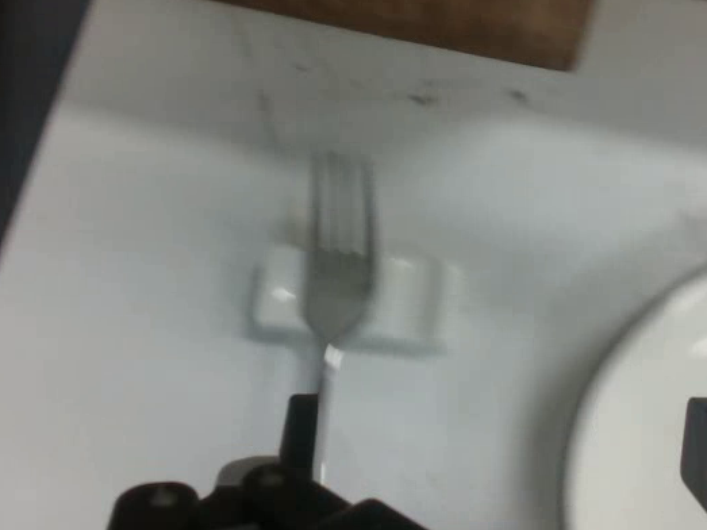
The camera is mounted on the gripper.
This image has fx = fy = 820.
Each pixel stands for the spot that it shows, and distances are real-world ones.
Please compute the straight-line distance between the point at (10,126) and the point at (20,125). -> Approx. 5 millimetres.
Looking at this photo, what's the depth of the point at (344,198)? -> Approx. 311 millimetres.
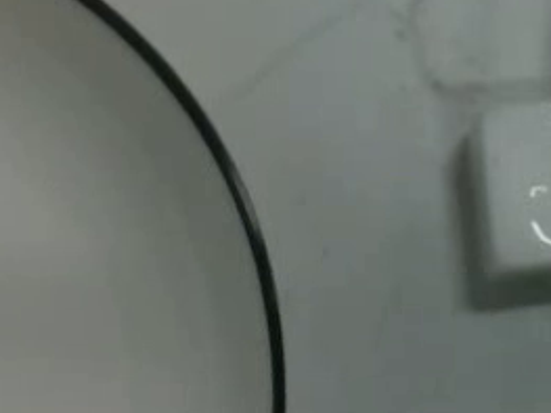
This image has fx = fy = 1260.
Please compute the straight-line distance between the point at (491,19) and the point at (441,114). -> Approx. 21 millimetres.
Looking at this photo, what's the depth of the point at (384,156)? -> Approx. 245 millimetres.
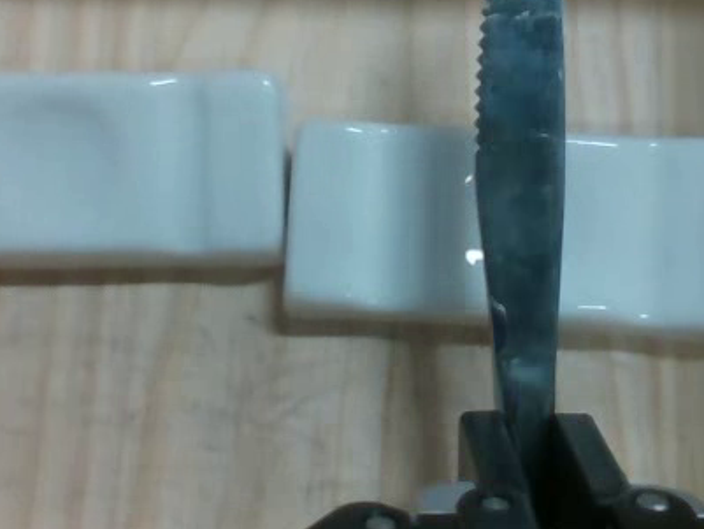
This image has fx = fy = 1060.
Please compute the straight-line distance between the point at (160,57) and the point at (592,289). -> Approx. 126 millimetres.
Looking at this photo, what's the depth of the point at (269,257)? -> Approx. 252 millimetres.
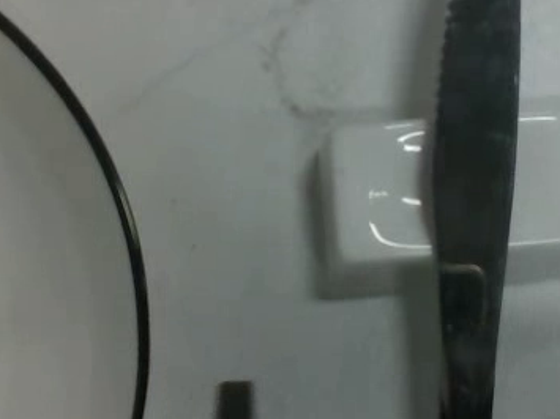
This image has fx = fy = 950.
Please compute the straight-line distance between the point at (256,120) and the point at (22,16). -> Approx. 60 millimetres.
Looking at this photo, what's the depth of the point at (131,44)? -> Approx. 222 millimetres.
